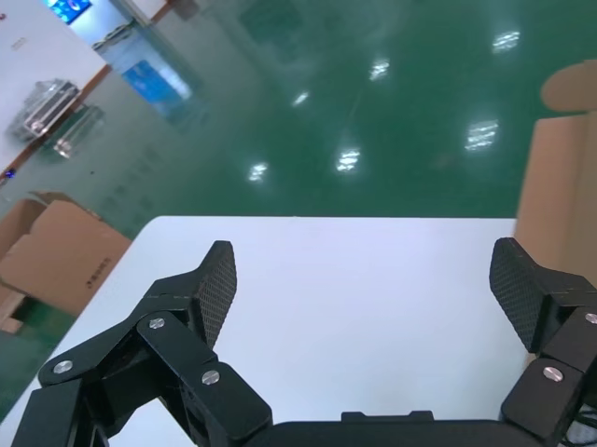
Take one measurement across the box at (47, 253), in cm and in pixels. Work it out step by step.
Actual span ≈ 28.5 cm
Opposite edges: (20, 292), (80, 207)
Span in pixels = √((80 - 20)² + (292 - 207)²) = 104 px
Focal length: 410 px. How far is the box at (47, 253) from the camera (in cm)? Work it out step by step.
Depth = focal length · actual span / span in pixels = 410 · 28.5 / 104 = 112.4 cm
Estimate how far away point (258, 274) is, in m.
0.684
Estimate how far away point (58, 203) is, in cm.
118.2
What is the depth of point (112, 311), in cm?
84.5
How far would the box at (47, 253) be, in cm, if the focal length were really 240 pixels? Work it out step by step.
Depth = focal length · actual span / span in pixels = 240 · 28.5 / 104 = 65.8 cm
